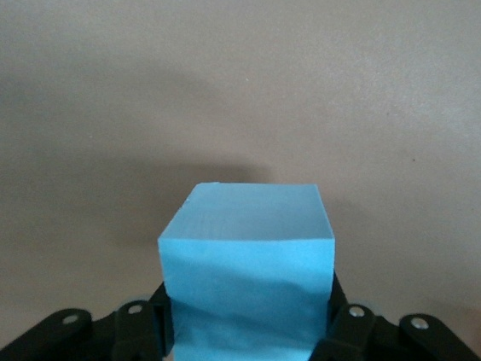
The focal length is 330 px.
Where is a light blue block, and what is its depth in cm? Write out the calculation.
Location: (247, 250)
Edges: (164, 275), (333, 275)
Size in the image = 333 - 164 = 169 px
Physical size ≈ 5.7 cm
Distance from the camera = focal length · physical size / size in the image = 330 · 5.7 / 169 = 11.1 cm
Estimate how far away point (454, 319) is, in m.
0.257
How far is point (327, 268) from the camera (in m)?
0.113
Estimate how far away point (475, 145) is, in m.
0.227
